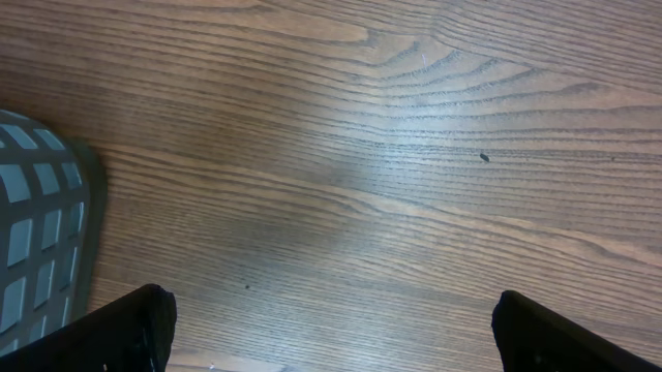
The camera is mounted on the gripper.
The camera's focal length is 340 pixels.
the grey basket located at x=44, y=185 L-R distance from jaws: Left 15.5 centimeters.
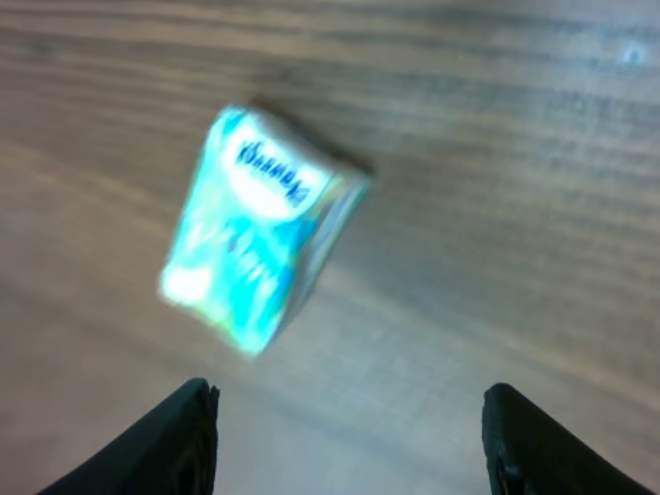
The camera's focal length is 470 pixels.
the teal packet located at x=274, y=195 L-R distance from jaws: Left 2.8 centimeters.
